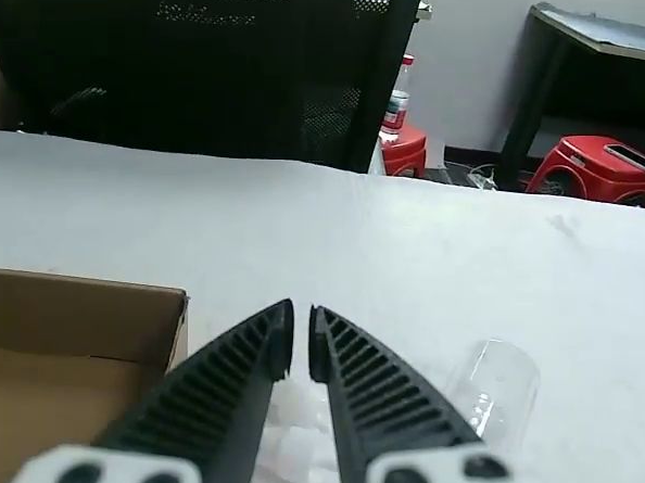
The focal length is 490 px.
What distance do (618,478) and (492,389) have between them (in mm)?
71

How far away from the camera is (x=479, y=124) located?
189.0 cm

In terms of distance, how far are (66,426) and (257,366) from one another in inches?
6.31

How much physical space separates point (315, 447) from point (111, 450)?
17.1cm

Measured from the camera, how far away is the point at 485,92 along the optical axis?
182.0 cm

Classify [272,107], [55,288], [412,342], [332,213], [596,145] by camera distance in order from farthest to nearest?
[596,145] > [272,107] > [332,213] > [412,342] > [55,288]

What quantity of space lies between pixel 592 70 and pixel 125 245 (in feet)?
5.606

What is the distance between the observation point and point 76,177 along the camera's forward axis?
0.375m

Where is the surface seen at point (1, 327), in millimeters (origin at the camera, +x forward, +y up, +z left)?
(239, -42, 156)

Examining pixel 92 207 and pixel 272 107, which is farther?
pixel 272 107

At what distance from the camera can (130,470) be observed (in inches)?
2.79

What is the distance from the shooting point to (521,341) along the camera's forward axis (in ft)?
1.021

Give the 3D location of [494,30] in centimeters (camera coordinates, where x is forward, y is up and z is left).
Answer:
(169.7, 72.6, -59.3)

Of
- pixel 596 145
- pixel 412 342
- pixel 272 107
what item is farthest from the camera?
pixel 596 145

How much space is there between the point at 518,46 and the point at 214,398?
1.912 metres

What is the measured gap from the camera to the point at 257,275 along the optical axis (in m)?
0.321

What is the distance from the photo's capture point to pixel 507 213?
0.437 metres

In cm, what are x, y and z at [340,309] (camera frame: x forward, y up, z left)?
(30.7, -4.3, -1.1)

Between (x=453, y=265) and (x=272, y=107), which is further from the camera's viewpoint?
(x=272, y=107)

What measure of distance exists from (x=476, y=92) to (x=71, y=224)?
1748 mm

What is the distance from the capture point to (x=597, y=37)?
52.99 inches

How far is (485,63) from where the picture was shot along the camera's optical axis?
175.9 cm

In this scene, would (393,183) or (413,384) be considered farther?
(393,183)
